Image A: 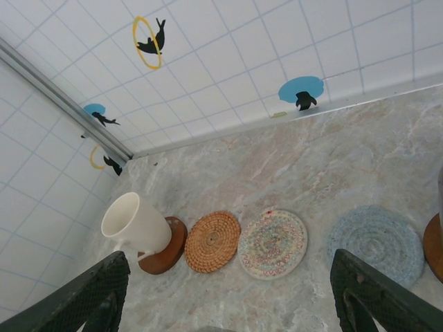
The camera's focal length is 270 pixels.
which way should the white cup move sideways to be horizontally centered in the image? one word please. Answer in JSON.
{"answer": "right"}
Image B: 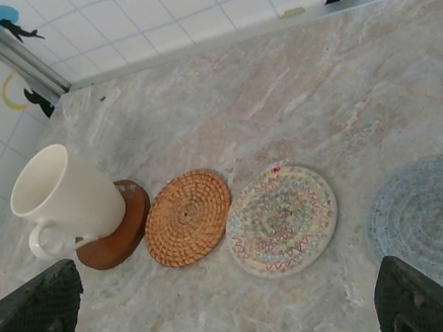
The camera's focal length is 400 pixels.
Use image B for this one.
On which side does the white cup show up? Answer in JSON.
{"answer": "left"}
